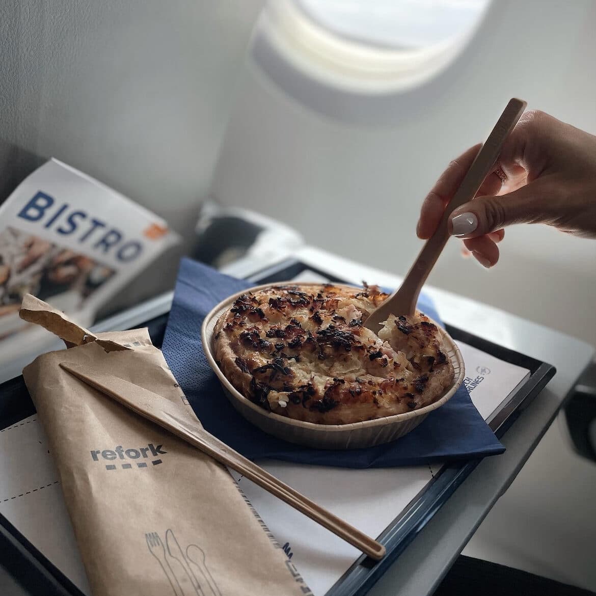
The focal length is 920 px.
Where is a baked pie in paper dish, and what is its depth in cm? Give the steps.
Position in the image: (328, 356)
Edges: (203, 339), (462, 376)
Span in pixels = sqrt((462 - 203)^2 + (376 - 339)^2) = 262 px
Actual span ≈ 13.4 cm
Depth = focal length * actual span / span in pixels = 920 * 13.4 / 262 = 47.1 cm
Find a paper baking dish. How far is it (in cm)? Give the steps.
Position in the image: (324, 431)
Edges: (210, 365), (421, 421)
Span in pixels = sqrt((421 - 210)^2 + (421 - 365)^2) = 218 px
Actual span ≈ 10.6 cm
Depth = focal length * actual span / span in pixels = 920 * 10.6 / 218 = 44.7 cm
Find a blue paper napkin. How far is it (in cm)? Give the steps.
Position in the image: (252, 442)
Edges: (164, 340), (500, 452)
Span in pixels = sqrt((500 - 164)^2 + (452 - 340)^2) = 354 px
Actual span ≈ 18.3 cm
Depth = focal length * actual span / span in pixels = 920 * 18.3 / 354 = 47.6 cm
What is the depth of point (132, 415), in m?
0.441
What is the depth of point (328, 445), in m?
0.449
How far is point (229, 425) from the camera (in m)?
0.462
